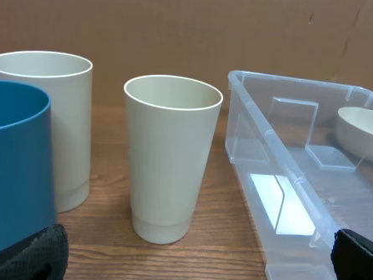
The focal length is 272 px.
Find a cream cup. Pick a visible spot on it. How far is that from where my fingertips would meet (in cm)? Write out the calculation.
Where the fingertips would meet: at (200, 238), depth ≈ 9.5 cm
Cream cup: at (172, 159), depth ≈ 23.5 cm
Forward = object depth - fingertip depth = 23.5 - 9.5 = 14.0 cm
Right of the fingertips ≈ -2.5 cm
Down from the fingertips ≈ -2.0 cm
Distance = √(forward² + right² + down²) = √(14.0² + (-2.5)² + (-2.0)²) = 14.4 cm
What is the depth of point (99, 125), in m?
0.519
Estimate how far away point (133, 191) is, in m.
0.278
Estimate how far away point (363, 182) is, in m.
0.466
